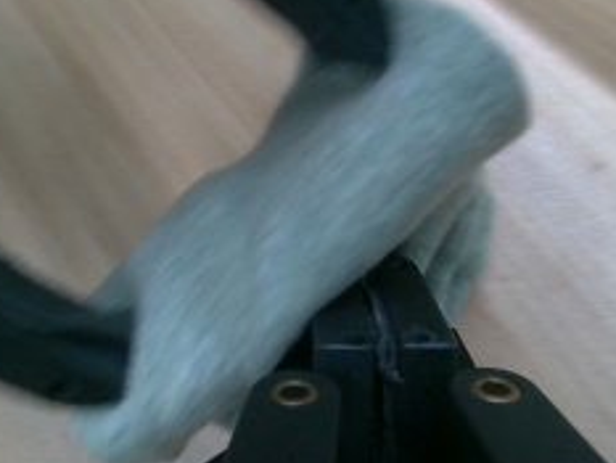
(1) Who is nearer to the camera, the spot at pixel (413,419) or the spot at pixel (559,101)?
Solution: The spot at pixel (413,419)
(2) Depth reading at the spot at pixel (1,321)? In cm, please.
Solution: 7.0 cm
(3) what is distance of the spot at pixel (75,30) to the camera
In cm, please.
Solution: 16.1 cm
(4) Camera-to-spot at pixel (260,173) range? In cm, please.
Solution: 7.9 cm
